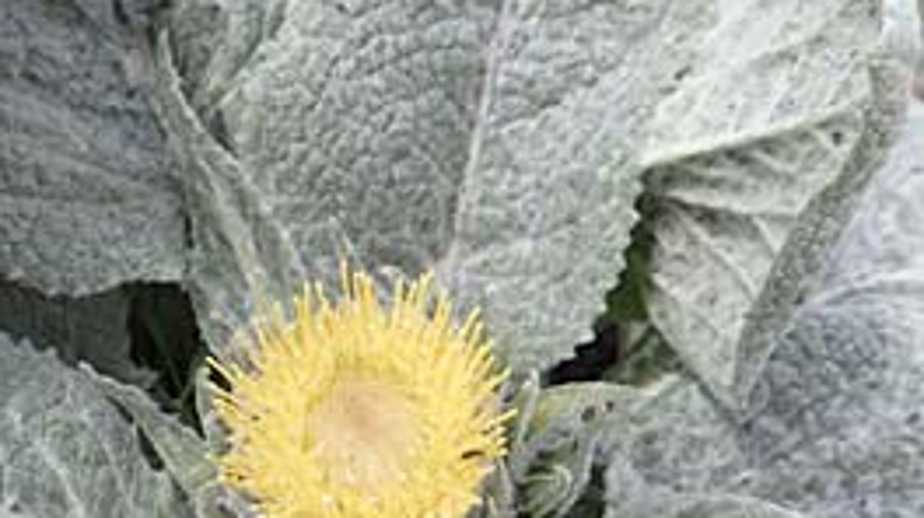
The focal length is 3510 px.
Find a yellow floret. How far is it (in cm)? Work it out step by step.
Pixel: (362, 418)
Edge pixels: (225, 481), (495, 358)
Size in pixels = √((495 − 225)² + (481 − 358)²) = 297 px
True size ≈ 4.0 cm
Depth = focal length × true size / size in pixels = 3510 × 4.0 / 297 = 47.3 cm
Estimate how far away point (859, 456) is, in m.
0.501
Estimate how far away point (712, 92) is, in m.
0.518
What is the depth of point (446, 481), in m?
0.473
